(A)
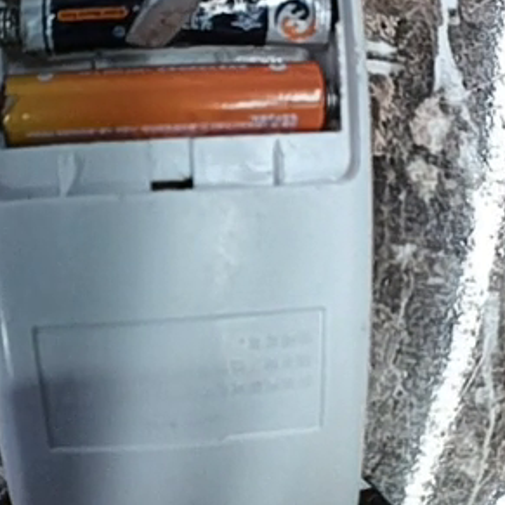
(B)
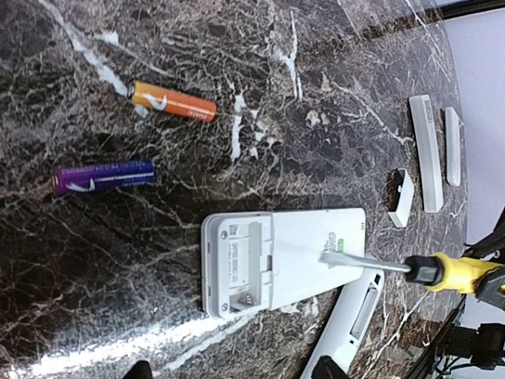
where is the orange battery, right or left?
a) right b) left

b)

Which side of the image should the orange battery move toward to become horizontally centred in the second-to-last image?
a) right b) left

a)

